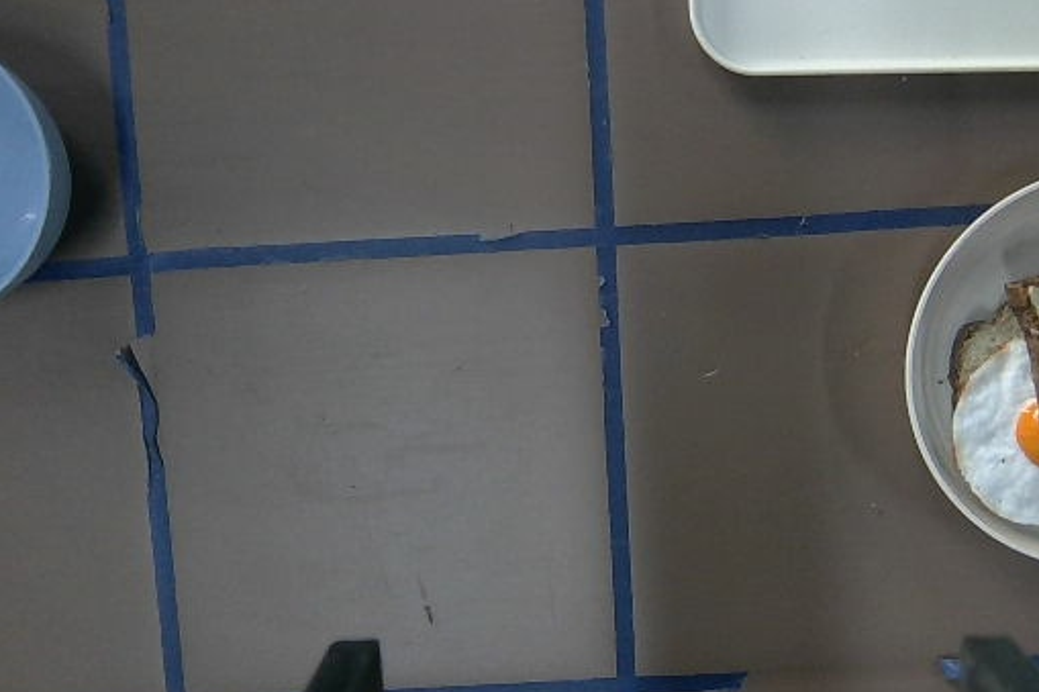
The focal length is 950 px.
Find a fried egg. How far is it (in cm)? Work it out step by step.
Pixel: (1003, 464)
Edges: (980, 366), (1026, 523)
Span in the image = √((1026 − 980)² + (523 − 366)²) = 164 px
True span ≈ 8.3 cm
Depth = focal length × true span ÷ span in the image = 950 × 8.3 ÷ 164 = 48.1 cm
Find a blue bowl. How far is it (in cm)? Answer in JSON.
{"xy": [1, 176], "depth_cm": 48.1}
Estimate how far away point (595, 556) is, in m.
0.499
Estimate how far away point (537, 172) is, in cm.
48.5
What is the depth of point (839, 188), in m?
0.484
